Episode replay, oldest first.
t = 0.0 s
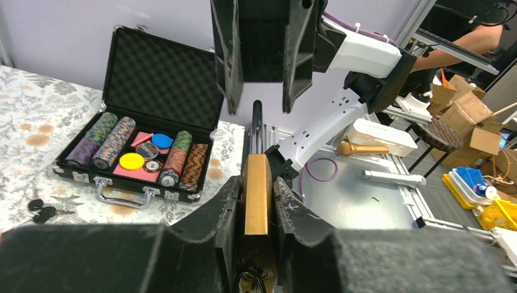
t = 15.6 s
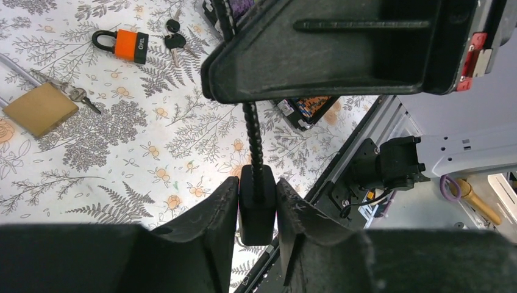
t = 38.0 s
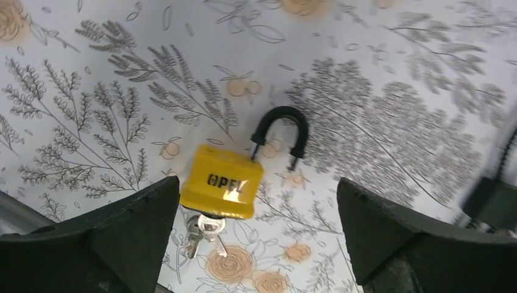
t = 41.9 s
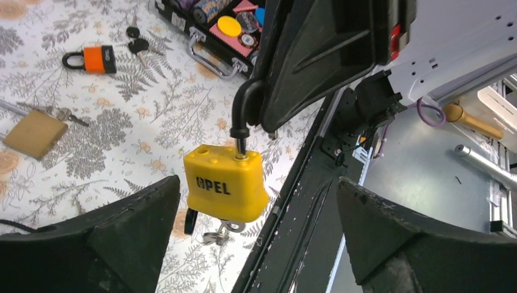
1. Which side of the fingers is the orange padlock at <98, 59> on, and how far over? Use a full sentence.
For the fingers to line up with the orange padlock at <98, 59>, the hand should shift 252 millimetres left.
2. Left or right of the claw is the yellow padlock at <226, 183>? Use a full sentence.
The lateral correction needed for the yellow padlock at <226, 183> is to the left.
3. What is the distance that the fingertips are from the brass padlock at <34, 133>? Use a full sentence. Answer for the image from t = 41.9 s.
The distance from the fingertips to the brass padlock at <34, 133> is 359 millimetres.
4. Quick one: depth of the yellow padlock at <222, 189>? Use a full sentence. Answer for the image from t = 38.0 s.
Seen from the camera, the yellow padlock at <222, 189> lies at a depth of 158 millimetres.
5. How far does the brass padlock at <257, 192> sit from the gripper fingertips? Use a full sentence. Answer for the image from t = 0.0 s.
Distance from the claw tips to the brass padlock at <257, 192> is estimated at 41 millimetres.
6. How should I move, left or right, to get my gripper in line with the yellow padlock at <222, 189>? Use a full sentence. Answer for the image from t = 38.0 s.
With respect to the fingers, the yellow padlock at <222, 189> is located on the left.
